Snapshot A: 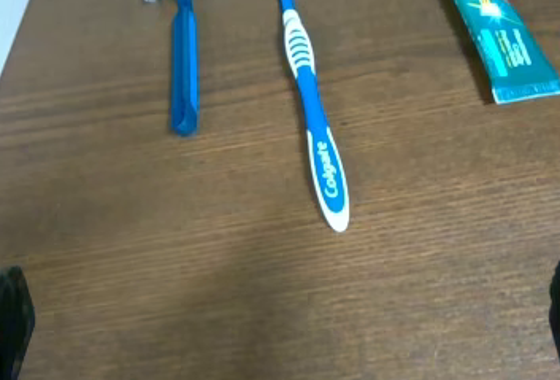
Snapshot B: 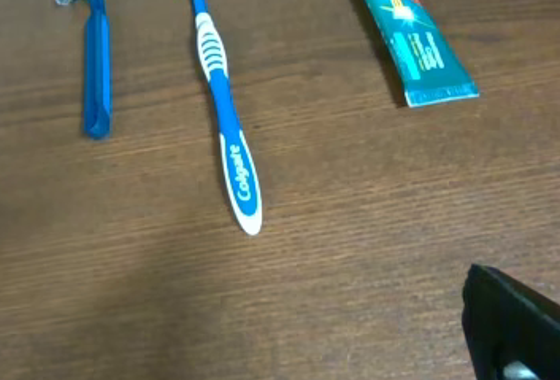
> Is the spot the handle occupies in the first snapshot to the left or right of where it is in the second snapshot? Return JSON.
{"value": "right"}
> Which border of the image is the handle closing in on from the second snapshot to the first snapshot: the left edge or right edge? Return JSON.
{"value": "right edge"}
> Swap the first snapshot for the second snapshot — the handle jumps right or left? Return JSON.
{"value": "left"}
